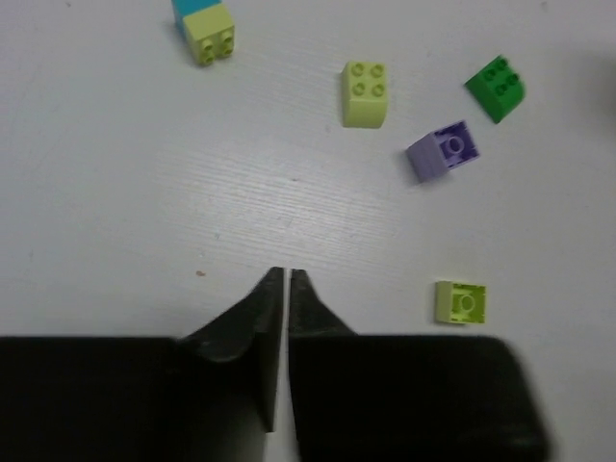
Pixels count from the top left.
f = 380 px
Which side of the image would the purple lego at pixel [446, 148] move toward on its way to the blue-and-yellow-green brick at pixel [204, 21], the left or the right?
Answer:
left
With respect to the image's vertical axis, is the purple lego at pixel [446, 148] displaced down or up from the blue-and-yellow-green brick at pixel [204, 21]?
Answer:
down
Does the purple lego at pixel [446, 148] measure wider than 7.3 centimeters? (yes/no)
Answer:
No
